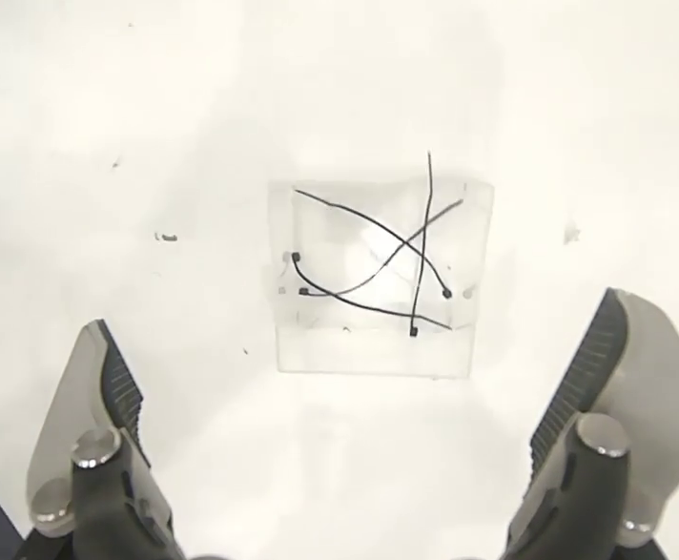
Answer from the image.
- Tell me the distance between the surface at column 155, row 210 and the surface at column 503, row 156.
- It's about 17.0 cm.
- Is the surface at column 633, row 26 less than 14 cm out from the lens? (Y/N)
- N
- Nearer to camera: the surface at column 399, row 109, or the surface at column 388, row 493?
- That would be the surface at column 399, row 109.
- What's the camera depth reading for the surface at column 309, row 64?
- It's 20.2 cm away.
